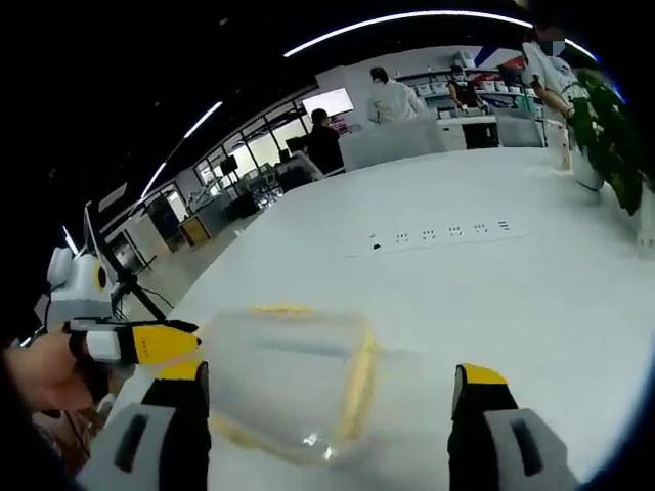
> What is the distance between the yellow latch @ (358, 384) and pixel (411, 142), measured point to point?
34.0 inches
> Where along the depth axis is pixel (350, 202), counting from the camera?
21.1 inches
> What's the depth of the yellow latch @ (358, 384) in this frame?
6.6 inches
